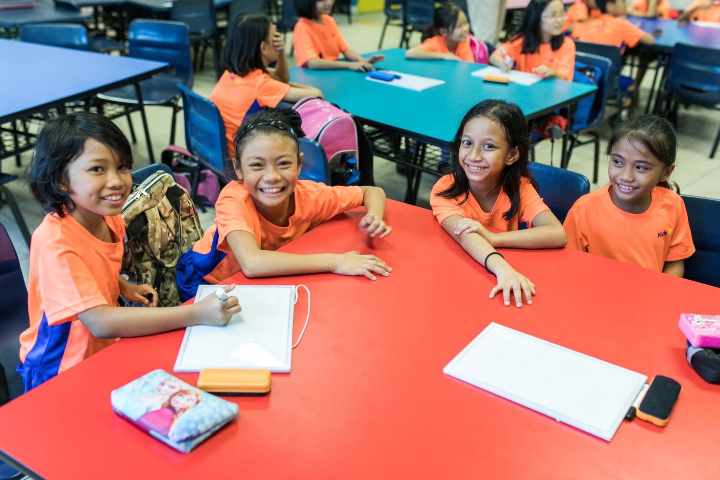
<question>What would the frozen pencil case seen at column 172, row 409 measure tip to tip, in metres? Answer in JSON.</question>
<answer>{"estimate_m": 0.20}</answer>
<question>Length of the straight line joining the frozen pencil case seen at column 172, row 409 and the camouflage backpack seen at column 159, row 234, in metres? Answer in JSON.</question>
<answer>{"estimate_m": 0.82}</answer>
